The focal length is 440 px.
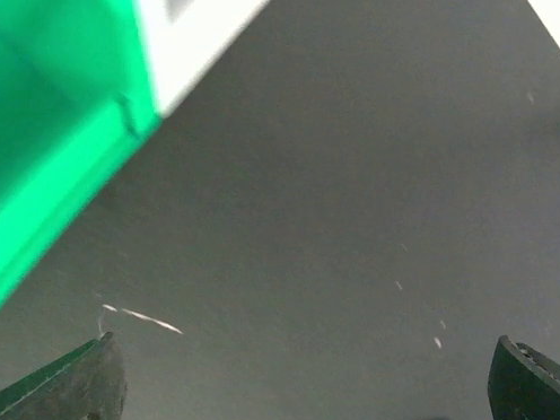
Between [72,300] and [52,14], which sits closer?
[52,14]

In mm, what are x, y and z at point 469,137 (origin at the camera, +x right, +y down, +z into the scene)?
(199, -77, 454)

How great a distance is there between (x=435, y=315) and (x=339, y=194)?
15.9 centimetres

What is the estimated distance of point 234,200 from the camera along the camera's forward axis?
0.258 m

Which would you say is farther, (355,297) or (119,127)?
(355,297)

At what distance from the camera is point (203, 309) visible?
24.0 cm

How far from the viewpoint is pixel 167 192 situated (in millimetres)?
231

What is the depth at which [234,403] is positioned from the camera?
249mm

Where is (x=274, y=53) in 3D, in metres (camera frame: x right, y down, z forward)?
(-0.003, -0.101, 0.286)

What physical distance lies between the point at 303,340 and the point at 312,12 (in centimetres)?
22.5

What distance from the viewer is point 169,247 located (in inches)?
9.06

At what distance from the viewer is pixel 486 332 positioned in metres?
0.450

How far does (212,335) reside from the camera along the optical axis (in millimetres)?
243

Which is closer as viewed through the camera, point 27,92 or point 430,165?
point 27,92

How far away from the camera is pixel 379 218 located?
34.6cm

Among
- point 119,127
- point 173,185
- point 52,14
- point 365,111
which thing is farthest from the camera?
point 365,111

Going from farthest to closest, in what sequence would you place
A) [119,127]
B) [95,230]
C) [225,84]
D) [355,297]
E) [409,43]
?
[409,43], [355,297], [225,84], [95,230], [119,127]

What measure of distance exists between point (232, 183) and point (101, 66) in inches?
4.10

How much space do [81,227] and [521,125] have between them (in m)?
0.544

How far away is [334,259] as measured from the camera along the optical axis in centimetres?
30.8

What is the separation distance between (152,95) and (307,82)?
14.5 centimetres

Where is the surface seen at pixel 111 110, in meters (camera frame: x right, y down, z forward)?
(-0.064, -0.038, 0.173)

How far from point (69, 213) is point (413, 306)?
0.944 feet
